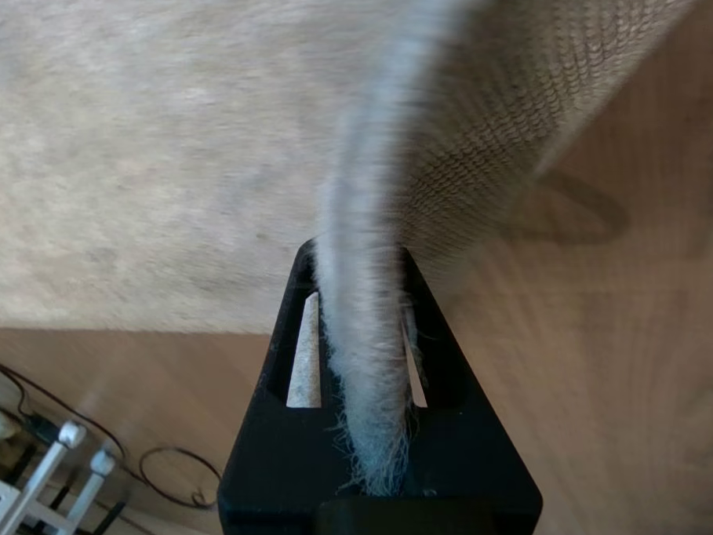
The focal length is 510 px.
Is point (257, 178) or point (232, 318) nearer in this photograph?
point (257, 178)

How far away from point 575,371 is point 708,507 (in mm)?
217

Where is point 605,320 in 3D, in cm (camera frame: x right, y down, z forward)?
(17.9, 3.9, 38.6)

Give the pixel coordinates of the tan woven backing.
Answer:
(494, 121)

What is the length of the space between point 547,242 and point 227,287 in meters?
0.253

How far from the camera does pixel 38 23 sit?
28.8 centimetres

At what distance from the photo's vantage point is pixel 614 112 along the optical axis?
0.268 meters

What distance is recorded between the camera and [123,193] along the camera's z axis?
0.384m

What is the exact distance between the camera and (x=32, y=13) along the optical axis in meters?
0.284

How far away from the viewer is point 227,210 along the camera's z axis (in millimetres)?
359

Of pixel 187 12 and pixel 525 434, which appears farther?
pixel 525 434

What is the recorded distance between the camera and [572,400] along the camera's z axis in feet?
1.525

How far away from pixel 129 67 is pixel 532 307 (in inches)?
12.54

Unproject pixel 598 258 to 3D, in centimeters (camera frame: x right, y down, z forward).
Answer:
(15.4, -0.6, 34.3)

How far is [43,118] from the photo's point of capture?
0.351 meters

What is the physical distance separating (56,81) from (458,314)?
33.5 cm

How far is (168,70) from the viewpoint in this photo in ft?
0.936

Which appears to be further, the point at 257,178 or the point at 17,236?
the point at 17,236
